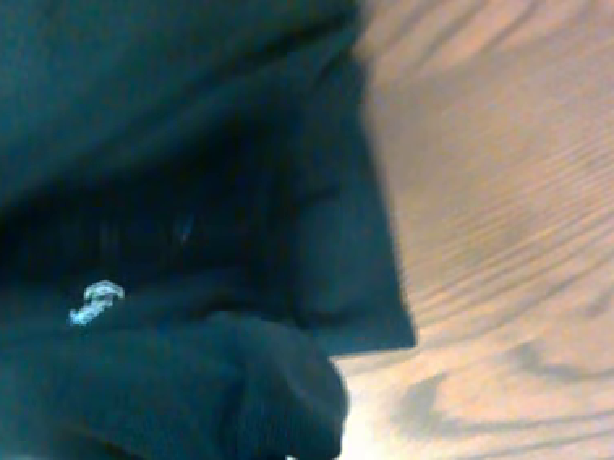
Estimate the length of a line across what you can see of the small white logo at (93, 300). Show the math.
Real size ≈ 3.4 cm
Edges: (70, 318), (116, 284)
Size in pixels = √((116 − 70)² + (318 − 284)²) = 57 px
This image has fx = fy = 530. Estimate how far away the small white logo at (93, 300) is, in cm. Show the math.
Depth = focal length × real size / size in pixels = 530 × 3.4 / 57 = 31.6 cm
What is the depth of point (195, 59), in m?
0.32
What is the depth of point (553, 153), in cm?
32.8
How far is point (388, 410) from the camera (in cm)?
32.4
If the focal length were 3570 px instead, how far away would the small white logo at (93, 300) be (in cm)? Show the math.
Depth = focal length × real size / size in pixels = 3570 × 3.4 / 57 = 212.9 cm
